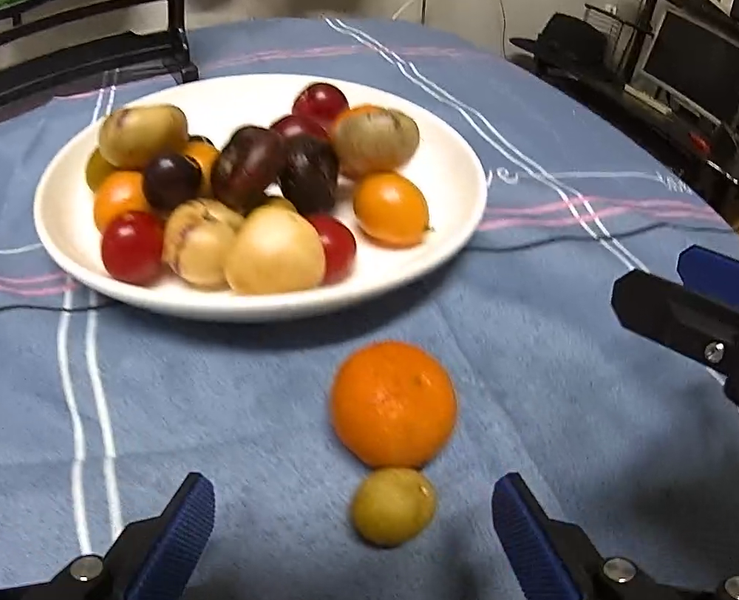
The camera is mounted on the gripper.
Can you measure the point at <367, 97> to the point at <598, 452>? I need it in centimetres. Digits only.
28.0
Where along the depth axis is the point at <531, 215>, counting from the camera? I need it in centimetres. Digits only.
27.5
How much distance lies between the point at <531, 215> and the point at <341, 318>, point to point? I need it in centimetres. Digits only.
15.3
Quick one: depth of the point at <229, 261>? I need it in centimetres. Digits only.
16.4
Between the point at <123, 267> and the point at <80, 122>, how far is it? I need it in centimetres. Digits only.
27.6
